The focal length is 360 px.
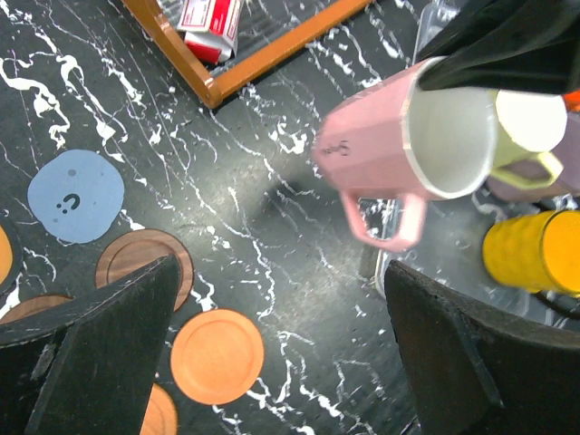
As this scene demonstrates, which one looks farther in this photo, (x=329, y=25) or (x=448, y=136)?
(x=329, y=25)

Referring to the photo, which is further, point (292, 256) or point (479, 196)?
point (479, 196)

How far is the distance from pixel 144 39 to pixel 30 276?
0.26 m

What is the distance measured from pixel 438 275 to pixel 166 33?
0.39m

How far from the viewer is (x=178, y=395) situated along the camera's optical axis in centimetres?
33.8

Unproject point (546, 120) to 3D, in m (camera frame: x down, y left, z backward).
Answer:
(-0.096, -0.254, -0.338)

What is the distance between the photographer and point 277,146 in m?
0.39

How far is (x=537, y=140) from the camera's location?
0.33m

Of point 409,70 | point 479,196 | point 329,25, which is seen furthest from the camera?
point 479,196

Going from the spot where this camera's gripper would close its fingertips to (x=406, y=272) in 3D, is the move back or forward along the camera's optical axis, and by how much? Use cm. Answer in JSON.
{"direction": "back", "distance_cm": 2.8}

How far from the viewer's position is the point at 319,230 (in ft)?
1.28

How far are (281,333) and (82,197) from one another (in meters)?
0.24

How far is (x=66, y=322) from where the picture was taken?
3.08 inches

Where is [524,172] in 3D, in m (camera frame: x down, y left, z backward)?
(-0.050, -0.257, -0.375)

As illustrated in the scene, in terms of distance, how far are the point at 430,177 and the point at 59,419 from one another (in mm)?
231

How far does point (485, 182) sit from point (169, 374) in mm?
432

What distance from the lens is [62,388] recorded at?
0.236 ft

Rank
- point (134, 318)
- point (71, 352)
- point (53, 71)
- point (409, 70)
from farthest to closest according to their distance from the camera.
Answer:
point (53, 71) > point (409, 70) > point (134, 318) > point (71, 352)

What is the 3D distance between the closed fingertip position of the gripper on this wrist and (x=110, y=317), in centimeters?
7.3

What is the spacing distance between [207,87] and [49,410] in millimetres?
318

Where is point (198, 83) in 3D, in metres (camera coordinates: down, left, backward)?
(-0.135, 0.085, -0.351)

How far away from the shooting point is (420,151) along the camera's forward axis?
0.26 meters

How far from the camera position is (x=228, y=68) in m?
0.39

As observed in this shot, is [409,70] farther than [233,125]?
No

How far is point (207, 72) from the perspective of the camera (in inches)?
13.38

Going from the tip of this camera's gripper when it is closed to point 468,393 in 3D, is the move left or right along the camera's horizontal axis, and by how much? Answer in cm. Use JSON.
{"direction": "right", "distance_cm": 4.3}

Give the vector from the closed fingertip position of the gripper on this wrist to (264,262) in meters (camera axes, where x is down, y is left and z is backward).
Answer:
(0.026, 0.018, -0.224)
